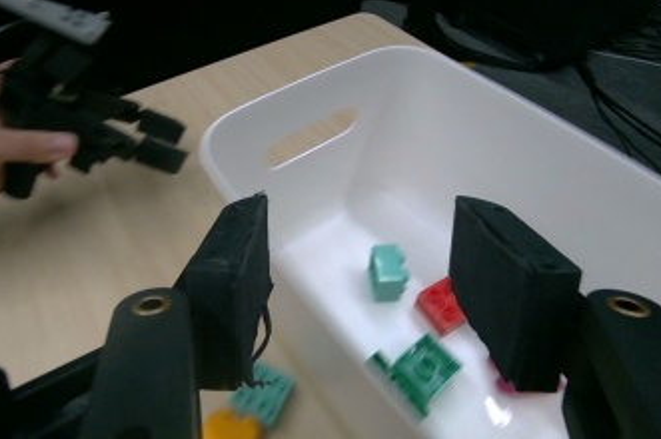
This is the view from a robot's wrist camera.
* **width of the studs-up teal brick @ (386, 270) in scene:** 3.0 centimeters
* **est. length of the studs-up teal brick @ (386, 270):** 4.2 centimeters
